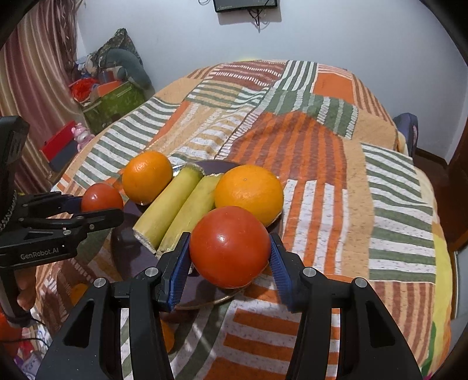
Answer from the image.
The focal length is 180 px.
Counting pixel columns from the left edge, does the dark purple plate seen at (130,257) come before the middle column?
Yes.

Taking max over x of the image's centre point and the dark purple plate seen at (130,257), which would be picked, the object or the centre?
The centre.

